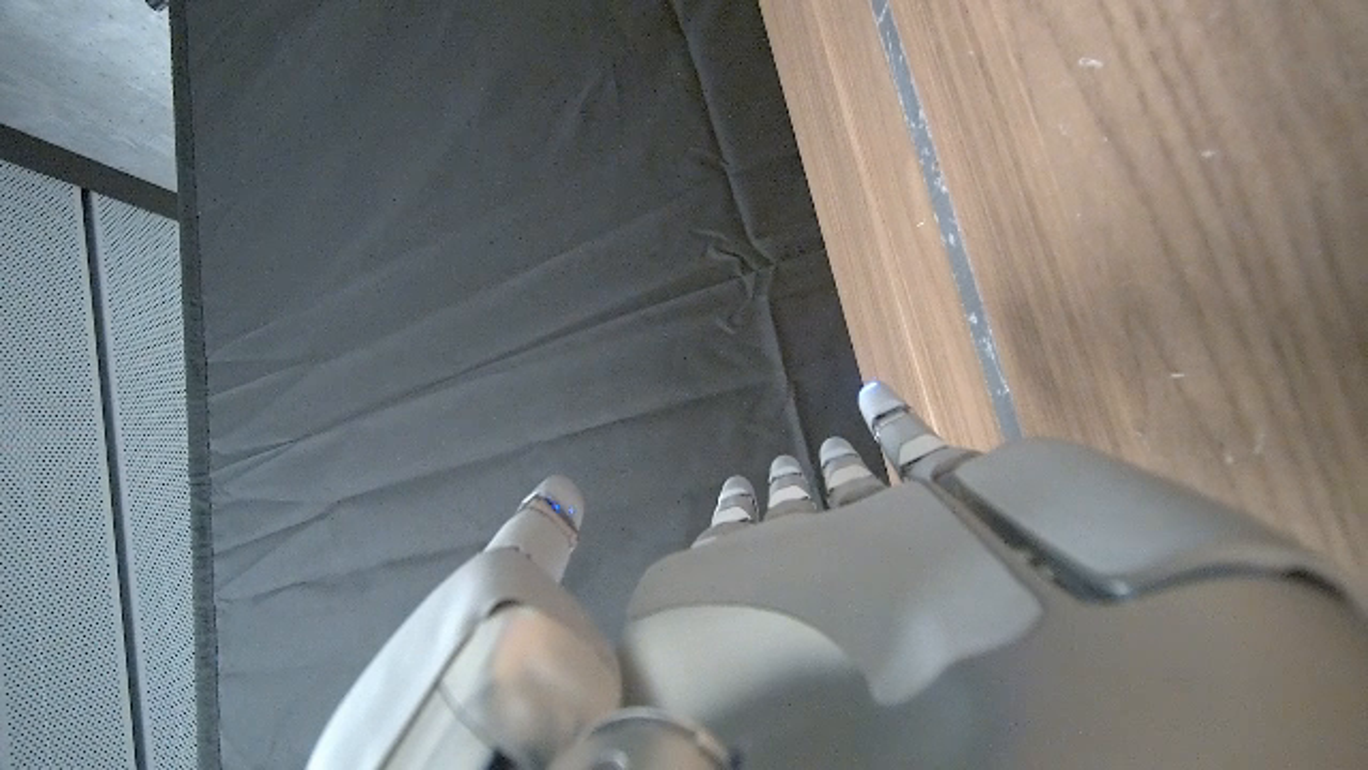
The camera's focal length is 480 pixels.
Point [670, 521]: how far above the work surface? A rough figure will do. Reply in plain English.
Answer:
Its height is 22 centimetres.
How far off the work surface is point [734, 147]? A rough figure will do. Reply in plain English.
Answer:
It's 6 centimetres up.
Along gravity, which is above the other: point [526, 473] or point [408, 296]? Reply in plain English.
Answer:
Point [408, 296] is higher.
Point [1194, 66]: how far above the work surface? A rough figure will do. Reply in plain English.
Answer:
It's 0 centimetres up.
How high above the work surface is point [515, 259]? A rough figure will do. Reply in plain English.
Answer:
Its height is 34 centimetres.
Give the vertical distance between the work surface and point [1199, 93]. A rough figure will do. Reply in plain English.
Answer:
It's 0 centimetres up.
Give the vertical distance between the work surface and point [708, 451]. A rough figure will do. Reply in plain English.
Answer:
It's 17 centimetres up.
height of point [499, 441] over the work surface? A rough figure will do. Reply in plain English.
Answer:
It's 40 centimetres up.
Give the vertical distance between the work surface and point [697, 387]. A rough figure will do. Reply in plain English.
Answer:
It's 16 centimetres up.
